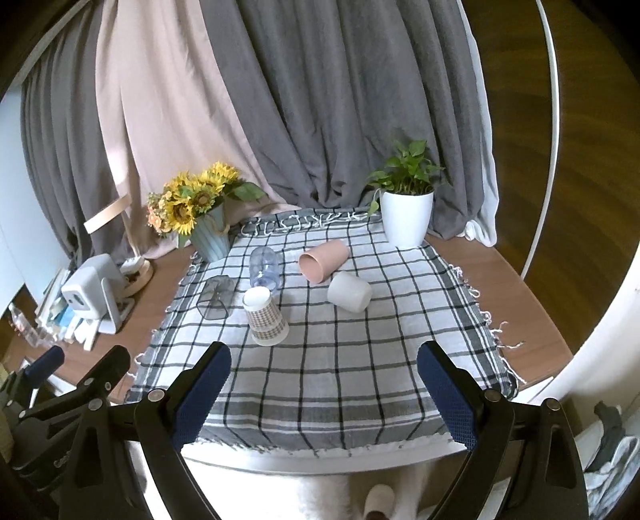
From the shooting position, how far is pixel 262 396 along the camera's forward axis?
0.345 meters

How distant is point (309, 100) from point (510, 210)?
598 millimetres

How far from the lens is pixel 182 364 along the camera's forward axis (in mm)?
400

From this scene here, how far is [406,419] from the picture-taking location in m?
0.290

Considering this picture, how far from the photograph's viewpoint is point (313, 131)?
23.25 inches

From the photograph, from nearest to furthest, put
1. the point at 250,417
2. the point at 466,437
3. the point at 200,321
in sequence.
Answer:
the point at 466,437
the point at 250,417
the point at 200,321

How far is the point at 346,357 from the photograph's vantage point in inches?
15.32

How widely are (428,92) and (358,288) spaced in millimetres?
516

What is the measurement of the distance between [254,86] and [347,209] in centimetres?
46.2

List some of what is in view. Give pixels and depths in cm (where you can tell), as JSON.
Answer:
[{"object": "brown houndstooth band", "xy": [265, 318]}, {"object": "pink cup", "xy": [323, 261], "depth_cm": 51.6}, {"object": "pale grey cup", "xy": [349, 297], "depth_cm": 43.7}, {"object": "white potted green plant", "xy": [406, 208], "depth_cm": 53.3}, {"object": "smoky clear square tumbler", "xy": [216, 298]}, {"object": "small grey projector", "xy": [90, 292]}]

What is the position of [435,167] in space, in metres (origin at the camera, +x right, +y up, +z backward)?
(0.284, 0.272, -0.537)

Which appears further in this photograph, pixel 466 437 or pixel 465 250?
pixel 465 250

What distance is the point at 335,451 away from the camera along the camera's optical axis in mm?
386

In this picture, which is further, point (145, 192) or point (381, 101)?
point (145, 192)

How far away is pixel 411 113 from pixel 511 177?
0.298 metres

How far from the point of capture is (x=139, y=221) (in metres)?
0.716

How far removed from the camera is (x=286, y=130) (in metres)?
0.572

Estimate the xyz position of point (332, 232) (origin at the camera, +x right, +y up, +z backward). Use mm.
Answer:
(27, 125, -720)
